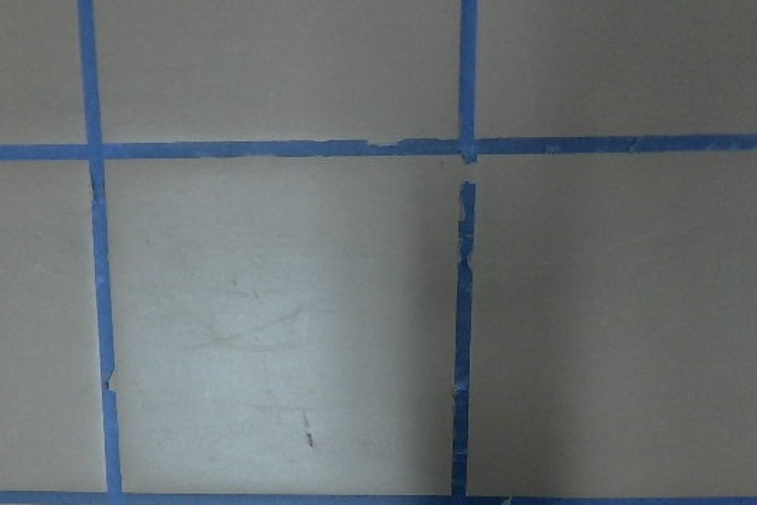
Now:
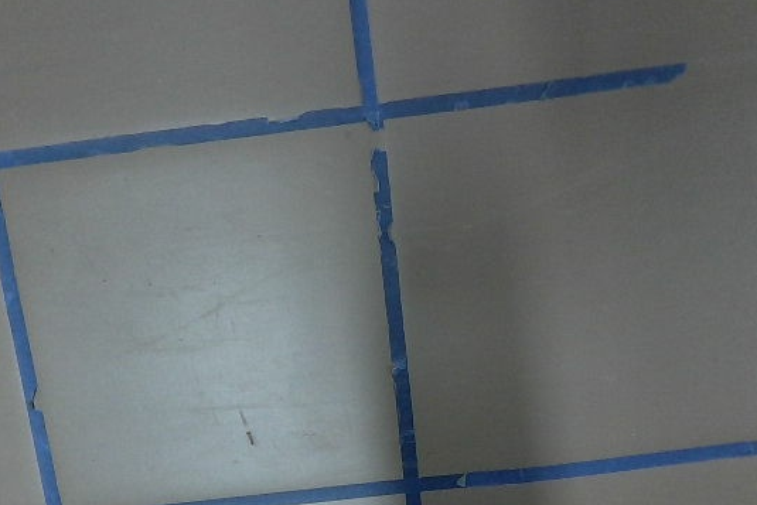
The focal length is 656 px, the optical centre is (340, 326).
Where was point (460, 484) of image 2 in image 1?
out of view
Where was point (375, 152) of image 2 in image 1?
[465, 183]
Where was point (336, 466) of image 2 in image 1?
[388, 476]
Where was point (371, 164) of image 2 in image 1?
[460, 195]
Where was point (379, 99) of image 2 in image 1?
[476, 135]
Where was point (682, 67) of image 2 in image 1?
out of view
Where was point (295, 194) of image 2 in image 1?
[383, 214]
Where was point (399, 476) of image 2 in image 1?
[447, 492]
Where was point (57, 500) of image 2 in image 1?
[117, 478]
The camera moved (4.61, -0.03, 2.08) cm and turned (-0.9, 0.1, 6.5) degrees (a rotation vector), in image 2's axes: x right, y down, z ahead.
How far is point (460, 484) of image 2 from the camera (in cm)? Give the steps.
In image 1: out of view, so can't triangulate
Depth by eye ≈ 43.5 cm
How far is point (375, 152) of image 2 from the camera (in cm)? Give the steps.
In image 1: (465, 183)
Lens distortion: small
Without the rotation = (465, 183) rotated by (0.9, -0.1, -6.5) degrees = (447, 159)
Disparity in x = 447 - 375 = 72 px
Pixels from centre = 447 - 340 = 107 px
Depth = (focal length × move right - pixels from centre × move ahead) / disparity = (656 × 4.61 - 107 × 2.08) / 72 = (3024.16 - 222.56) / 72 = 2801.6 / 72 = 38.9 cm
